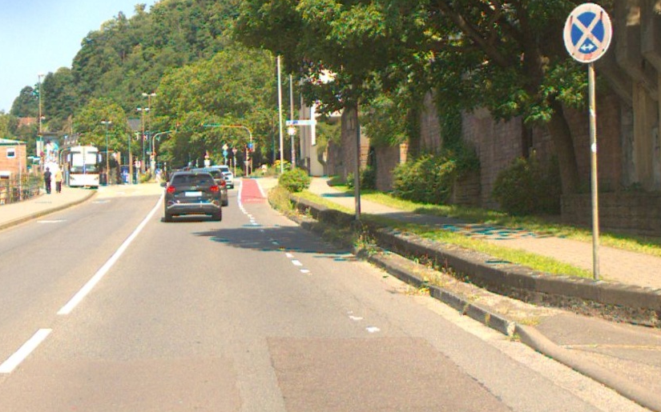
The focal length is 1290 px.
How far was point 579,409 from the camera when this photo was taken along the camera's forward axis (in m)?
8.79

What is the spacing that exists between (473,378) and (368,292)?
7093mm

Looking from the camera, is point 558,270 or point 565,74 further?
point 565,74

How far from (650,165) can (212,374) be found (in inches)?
674

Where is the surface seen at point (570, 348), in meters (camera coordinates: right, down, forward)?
(2.04, 1.15, 11.24)

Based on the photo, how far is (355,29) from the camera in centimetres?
2208

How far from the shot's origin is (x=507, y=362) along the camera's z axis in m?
10.7

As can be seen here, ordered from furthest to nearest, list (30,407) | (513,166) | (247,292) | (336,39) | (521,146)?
(521,146), (513,166), (336,39), (247,292), (30,407)

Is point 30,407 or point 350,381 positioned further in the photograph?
point 350,381

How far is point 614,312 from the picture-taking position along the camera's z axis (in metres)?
12.8

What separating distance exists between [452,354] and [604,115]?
17007 millimetres

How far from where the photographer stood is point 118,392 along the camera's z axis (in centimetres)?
902

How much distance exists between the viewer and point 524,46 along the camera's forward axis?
93.0 ft

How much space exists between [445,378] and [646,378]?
1458mm

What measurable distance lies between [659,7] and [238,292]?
10.3 m

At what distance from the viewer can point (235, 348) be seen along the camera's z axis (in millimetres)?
11341

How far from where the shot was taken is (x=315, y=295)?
1688 cm

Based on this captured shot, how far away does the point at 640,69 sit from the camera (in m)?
24.5

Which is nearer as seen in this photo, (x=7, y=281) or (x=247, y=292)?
(x=247, y=292)

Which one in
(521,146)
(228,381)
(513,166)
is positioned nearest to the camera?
(228,381)

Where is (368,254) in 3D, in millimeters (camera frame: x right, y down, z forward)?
(666, 823, 23170)

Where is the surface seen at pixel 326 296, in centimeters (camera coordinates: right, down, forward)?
(-6, 110, 1668)

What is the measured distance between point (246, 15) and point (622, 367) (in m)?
18.6
